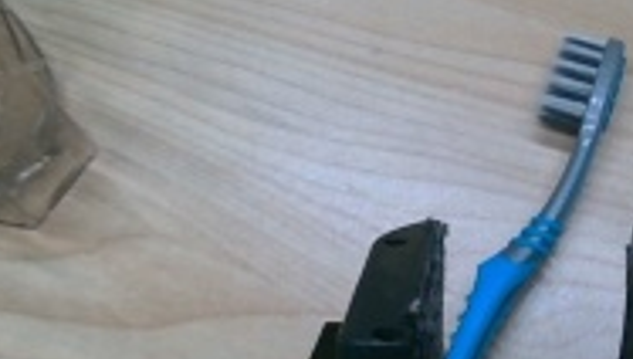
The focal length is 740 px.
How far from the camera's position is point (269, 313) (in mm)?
176

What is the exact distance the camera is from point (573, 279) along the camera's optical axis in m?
0.163

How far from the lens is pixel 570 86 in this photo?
177 millimetres

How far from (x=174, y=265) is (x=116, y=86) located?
0.191 ft

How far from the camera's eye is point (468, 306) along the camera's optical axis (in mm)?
155

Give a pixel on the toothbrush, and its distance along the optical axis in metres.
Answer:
(506, 289), 0.155 metres

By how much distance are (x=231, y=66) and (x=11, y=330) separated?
8.6cm

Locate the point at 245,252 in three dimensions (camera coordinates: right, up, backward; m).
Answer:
(-0.016, -0.018, -0.185)

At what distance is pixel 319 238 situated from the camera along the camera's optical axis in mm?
182

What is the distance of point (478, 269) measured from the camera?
16.0 cm

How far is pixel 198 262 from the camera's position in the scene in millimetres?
186

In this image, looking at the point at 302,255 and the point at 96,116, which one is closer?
the point at 302,255

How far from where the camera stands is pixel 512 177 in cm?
18.0

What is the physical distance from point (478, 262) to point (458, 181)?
0.023 m

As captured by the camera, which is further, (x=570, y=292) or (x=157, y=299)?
(x=157, y=299)

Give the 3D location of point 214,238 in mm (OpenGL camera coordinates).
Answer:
(-24, -15, -188)

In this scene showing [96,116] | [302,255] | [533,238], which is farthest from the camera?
[96,116]
